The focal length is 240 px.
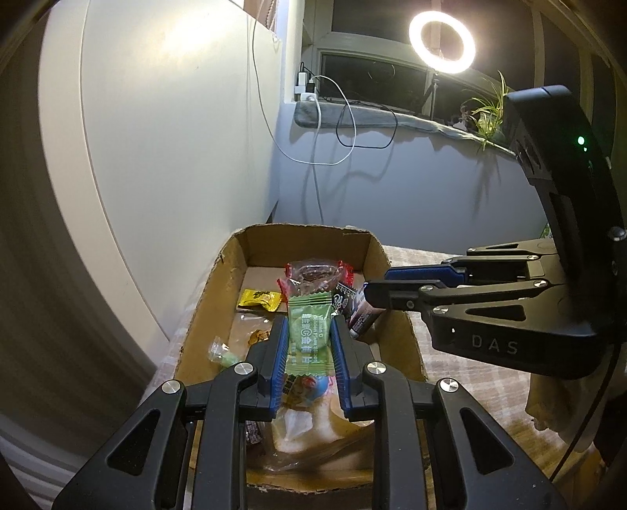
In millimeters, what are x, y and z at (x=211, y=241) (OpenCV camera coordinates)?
(-146, -29, 340)

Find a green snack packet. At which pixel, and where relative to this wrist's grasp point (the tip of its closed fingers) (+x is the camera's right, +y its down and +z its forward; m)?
(308,341), offset (0.000, 0.008, -0.008)

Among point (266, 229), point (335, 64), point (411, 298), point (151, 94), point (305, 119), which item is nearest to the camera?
point (411, 298)

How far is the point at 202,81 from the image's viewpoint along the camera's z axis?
215mm

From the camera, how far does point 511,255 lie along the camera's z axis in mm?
115

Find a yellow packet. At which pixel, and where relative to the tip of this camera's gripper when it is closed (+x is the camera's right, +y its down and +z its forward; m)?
(258, 299), offset (-0.053, 0.007, 0.119)

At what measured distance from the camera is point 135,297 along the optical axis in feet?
0.564

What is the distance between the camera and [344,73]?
1.081m

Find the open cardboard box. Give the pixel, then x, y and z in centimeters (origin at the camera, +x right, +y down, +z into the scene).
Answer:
(231, 274), at (-8.7, 1.6, 25.8)

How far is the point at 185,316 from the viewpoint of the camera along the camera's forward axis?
256 mm

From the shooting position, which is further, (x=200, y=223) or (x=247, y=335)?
(x=200, y=223)

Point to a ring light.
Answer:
[442,42]

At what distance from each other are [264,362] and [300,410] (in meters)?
0.088

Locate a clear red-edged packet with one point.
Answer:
(313, 274)

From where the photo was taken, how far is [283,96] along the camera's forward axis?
1.901 ft

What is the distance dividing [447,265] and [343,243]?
0.165m

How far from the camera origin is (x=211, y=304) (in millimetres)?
203

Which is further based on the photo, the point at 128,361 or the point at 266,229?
the point at 266,229

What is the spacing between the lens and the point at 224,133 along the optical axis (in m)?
0.317

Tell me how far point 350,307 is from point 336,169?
1.918 ft

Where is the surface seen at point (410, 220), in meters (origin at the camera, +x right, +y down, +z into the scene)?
(0.350, -0.137, 0.774)

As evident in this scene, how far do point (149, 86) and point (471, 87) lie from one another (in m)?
1.648
